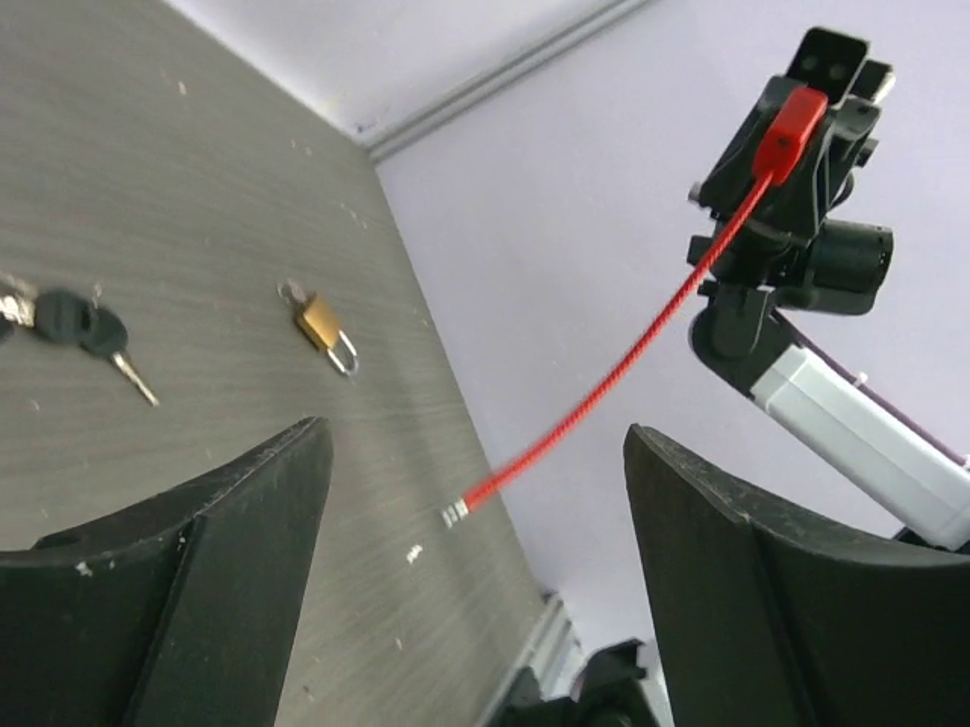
end effector lateral offset to the key near column 106, row 344 (centimetres): left 20.8
the key near column 106, row 344 depth from viewpoint (centimetres): 32.6
